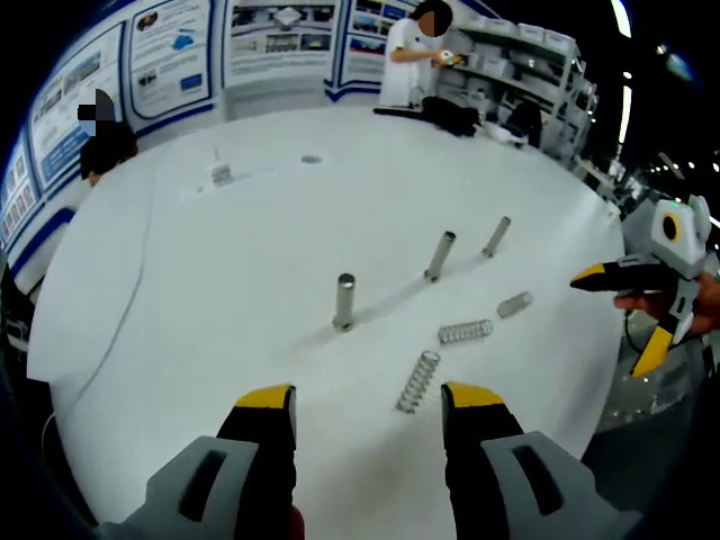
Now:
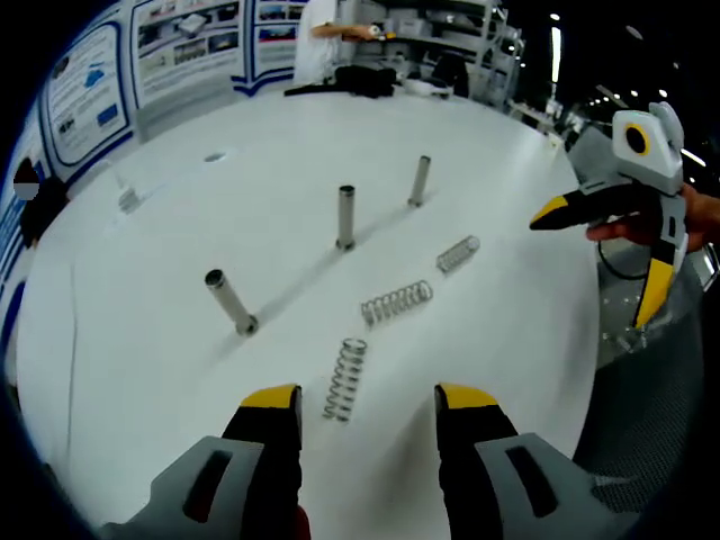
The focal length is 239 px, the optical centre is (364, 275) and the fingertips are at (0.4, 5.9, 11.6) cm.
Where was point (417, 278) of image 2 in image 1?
[483, 317]
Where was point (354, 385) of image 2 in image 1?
[425, 387]
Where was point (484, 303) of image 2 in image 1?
[526, 347]
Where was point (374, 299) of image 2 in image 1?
[450, 326]
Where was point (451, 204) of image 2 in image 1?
[516, 259]
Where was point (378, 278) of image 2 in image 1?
[454, 310]
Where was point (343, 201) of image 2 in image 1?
[444, 244]
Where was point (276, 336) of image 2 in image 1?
[367, 338]
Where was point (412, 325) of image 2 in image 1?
[473, 352]
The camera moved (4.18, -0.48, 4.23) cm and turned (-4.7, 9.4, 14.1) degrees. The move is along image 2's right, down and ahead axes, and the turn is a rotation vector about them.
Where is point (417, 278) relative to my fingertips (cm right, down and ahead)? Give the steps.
In image 1: (483, 317)
Lens distortion: too large to triangulate
Estimated depth ≈ 18.9 cm
Right of the camera = (x - centre x) · depth / focal length = (417 - 364) · 18.9 / 239 = 4.2 cm
Down from the camera = (y - centre y) · depth / focal length = (278 - 275) · 18.9 / 239 = 0.2 cm
From the fingertips = (right, down, depth) - fingertips = (4.2, 0.2, 18.9) - (0.4, 5.9, 11.6) = (3.8, -5.7, 7.3) cm
Is that point where the fingertips would close? no
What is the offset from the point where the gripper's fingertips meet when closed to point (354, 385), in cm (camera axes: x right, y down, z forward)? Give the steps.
In image 1: (425, 387)
Lens distortion: too large to triangulate
Estimated depth ≈ 13.4 cm
Right of the camera ≈ -0.6 cm
Down from the camera ≈ 6.6 cm
From the fingertips = (right, down, depth) - fingertips = (-0.6, 6.6, 13.4) - (0.4, 5.9, 11.6) = (-1.0, 0.7, 1.8) cm
Is that point where the fingertips would close? no
